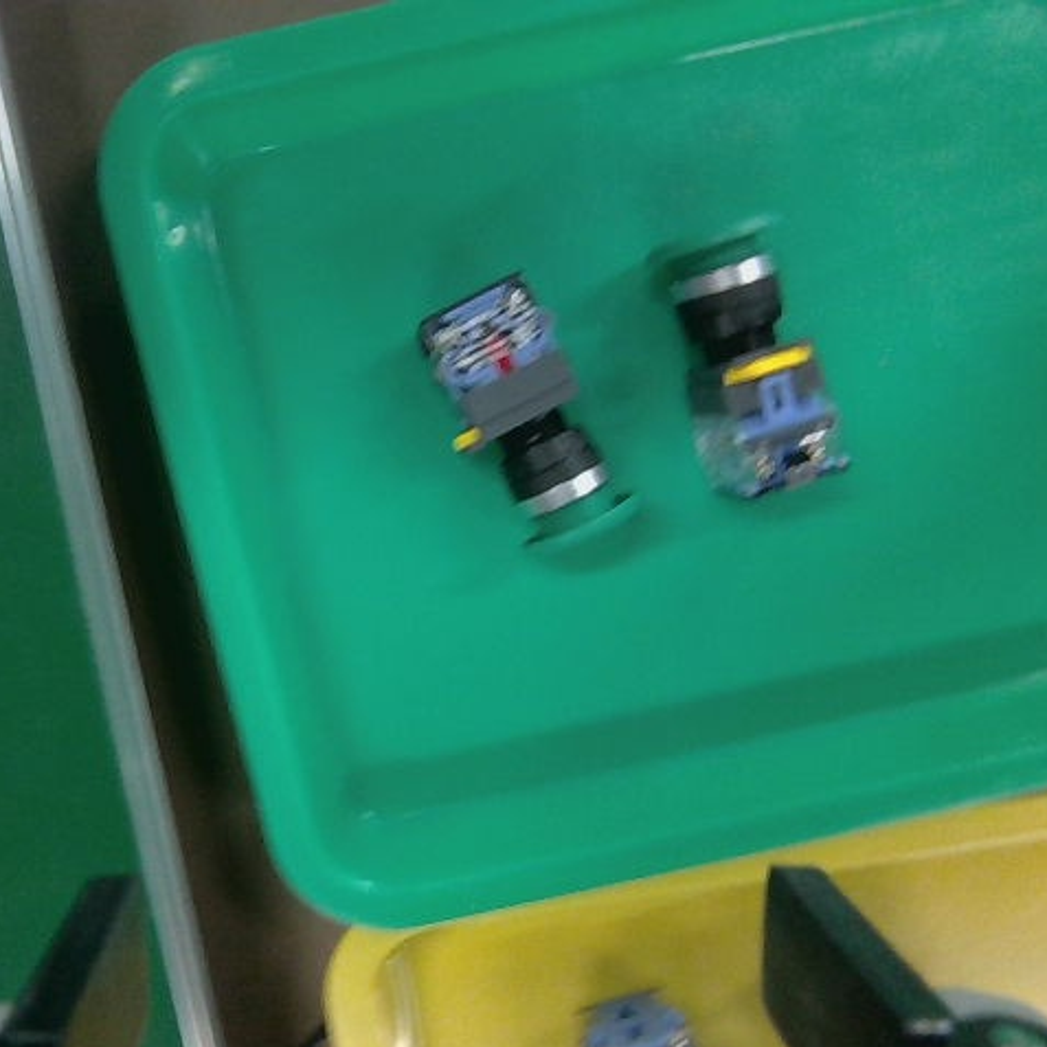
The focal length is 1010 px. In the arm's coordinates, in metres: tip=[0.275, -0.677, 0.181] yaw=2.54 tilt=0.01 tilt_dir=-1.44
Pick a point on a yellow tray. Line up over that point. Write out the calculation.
Yellow tray: at (545, 988)
Where the gripper would land: (415, 663)
Gap right in the image ≈ 0.043 m
Gap up in the image ≈ -0.114 m
Image right, in the arm's axes = (cos(yaw), sin(yaw)) = (cos(2.54), sin(2.54)) = (-0.824, 0.566)
Image up, in the arm's axes = (-sin(yaw), cos(yaw)) = (-0.566, -0.824)
Move = gap right × image right + gap up × image up = 0.043 × (-0.824, 0.566) + (-0.114) × (-0.566, -0.824) = (0.029, 0.118) m
New position = tip + move = (0.275, -0.677) + (0.029, 0.118) = (0.304, -0.559) m
Length of the move = √(0.029² + 0.118²) = 0.122 m
Lined up already (within 0.02 m)? 0.122 ≥ 0.02, so no
